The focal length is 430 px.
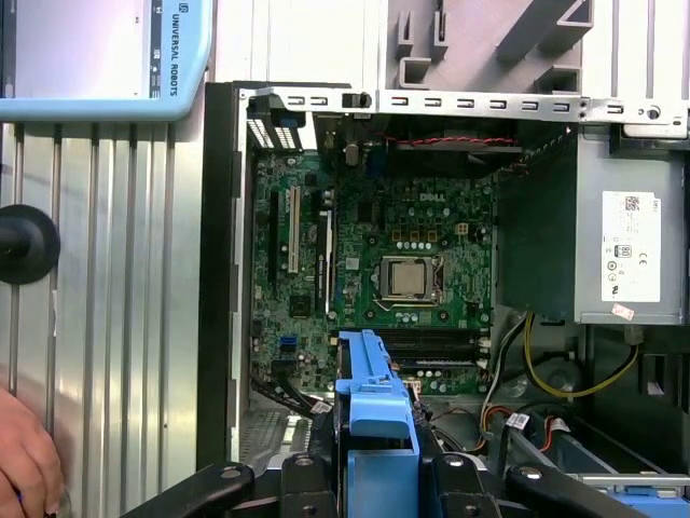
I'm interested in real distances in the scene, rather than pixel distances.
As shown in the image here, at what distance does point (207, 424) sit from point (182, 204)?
0.839 ft

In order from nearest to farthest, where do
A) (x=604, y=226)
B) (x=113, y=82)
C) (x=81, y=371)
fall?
(x=604, y=226) → (x=113, y=82) → (x=81, y=371)

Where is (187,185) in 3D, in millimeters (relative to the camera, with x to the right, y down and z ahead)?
(-166, -84, 451)

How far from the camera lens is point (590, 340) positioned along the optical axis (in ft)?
1.460

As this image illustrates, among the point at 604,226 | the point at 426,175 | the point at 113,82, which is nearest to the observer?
the point at 604,226

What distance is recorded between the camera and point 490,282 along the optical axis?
0.439m

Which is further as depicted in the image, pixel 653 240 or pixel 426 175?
pixel 426 175

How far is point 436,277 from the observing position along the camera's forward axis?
1.422 ft

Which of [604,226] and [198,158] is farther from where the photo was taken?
[198,158]

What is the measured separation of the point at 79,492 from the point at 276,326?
280mm

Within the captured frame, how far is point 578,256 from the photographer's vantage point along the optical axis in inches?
11.76

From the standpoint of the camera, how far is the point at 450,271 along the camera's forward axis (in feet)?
1.437

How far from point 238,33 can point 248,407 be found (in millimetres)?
387

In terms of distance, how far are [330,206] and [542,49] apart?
0.296 m

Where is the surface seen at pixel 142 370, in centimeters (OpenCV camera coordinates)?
(-21.3, 11.2, 45.1)

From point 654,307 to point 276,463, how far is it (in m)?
0.302

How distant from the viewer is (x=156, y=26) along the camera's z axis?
0.414 meters

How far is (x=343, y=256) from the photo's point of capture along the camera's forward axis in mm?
436

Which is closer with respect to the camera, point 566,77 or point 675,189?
point 675,189

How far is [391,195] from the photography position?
43.7 centimetres

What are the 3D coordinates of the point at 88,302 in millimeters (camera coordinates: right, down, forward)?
(-270, 40, 450)

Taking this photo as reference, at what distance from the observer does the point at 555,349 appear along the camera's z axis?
0.449 m

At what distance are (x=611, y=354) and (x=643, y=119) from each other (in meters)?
0.228
